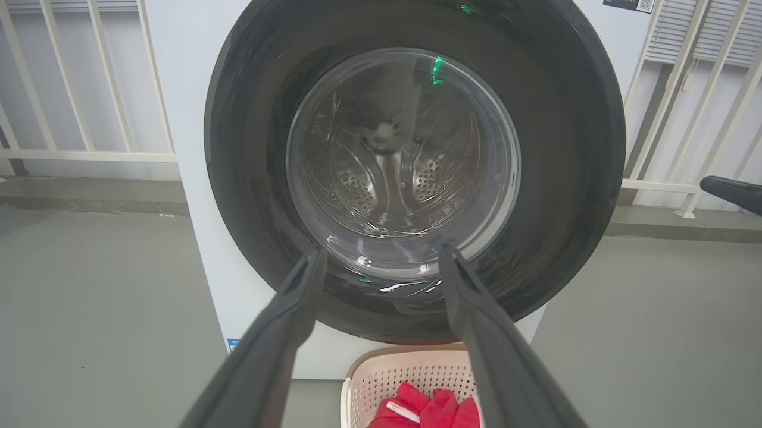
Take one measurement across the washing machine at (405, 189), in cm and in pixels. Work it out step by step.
Actual span ≈ 52.8 cm
Endpoints: (185, 189), (618, 189)
Span in the image = 618 - 185 = 433 px
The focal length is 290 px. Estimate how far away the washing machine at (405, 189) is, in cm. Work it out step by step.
Depth = focal length * actual span / span in the image = 290 * 52.8 / 433 = 35.4 cm
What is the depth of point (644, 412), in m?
0.55
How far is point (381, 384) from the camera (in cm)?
51.5
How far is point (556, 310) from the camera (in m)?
0.81
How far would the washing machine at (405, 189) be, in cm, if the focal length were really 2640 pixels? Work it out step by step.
Depth = focal length * actual span / span in the image = 2640 * 52.8 / 433 = 321.9 cm
